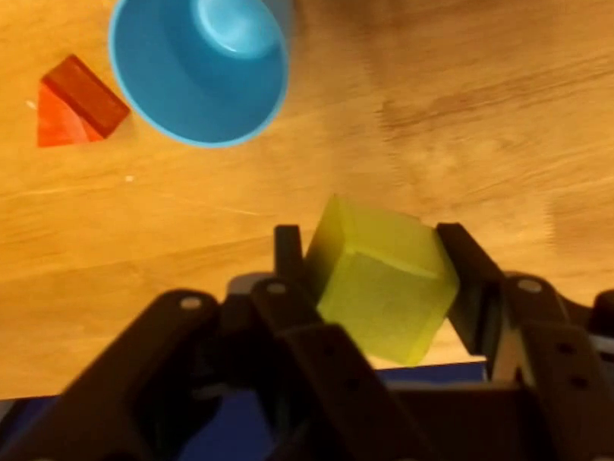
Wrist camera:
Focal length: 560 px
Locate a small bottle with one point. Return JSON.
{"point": null}

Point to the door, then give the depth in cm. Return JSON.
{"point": null, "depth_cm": null}

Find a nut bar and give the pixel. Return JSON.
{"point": null}

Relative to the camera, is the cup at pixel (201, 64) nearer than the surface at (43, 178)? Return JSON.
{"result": true}

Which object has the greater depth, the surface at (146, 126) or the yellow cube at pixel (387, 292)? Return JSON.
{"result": "surface at (146, 126)"}

